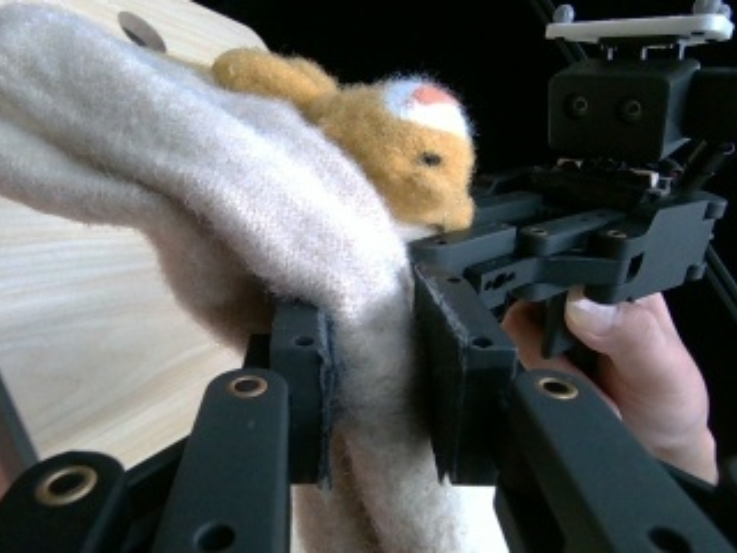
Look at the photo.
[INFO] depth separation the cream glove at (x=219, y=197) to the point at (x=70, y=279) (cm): 18.4
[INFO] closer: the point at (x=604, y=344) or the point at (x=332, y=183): point at (x=332, y=183)
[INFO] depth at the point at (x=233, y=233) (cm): 8.3
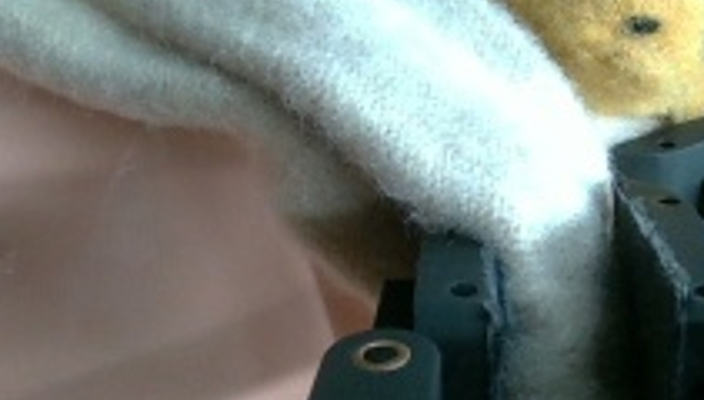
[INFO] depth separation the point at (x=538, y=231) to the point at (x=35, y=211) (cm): 11.2
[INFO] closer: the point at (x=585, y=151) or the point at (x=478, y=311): point at (x=478, y=311)
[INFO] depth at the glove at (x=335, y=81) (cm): 8.6
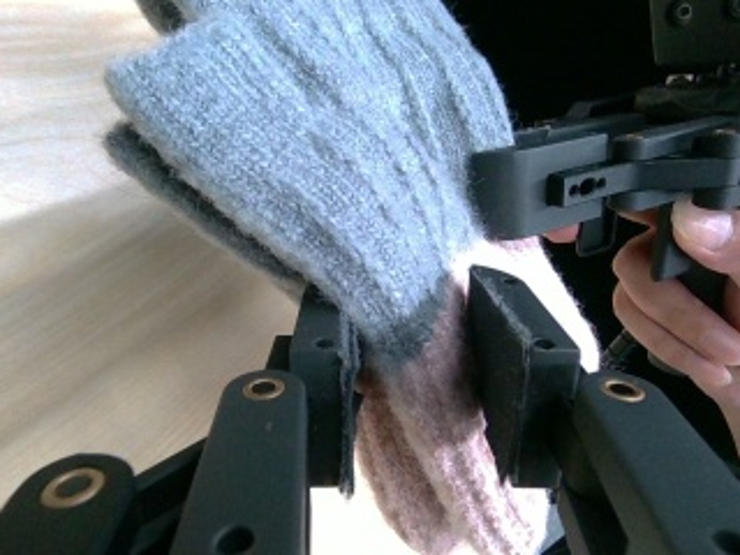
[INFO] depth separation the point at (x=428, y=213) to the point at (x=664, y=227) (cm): 6.3
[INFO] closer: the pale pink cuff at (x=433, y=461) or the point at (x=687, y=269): pale pink cuff at (x=433, y=461)
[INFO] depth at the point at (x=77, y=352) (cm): 14.2
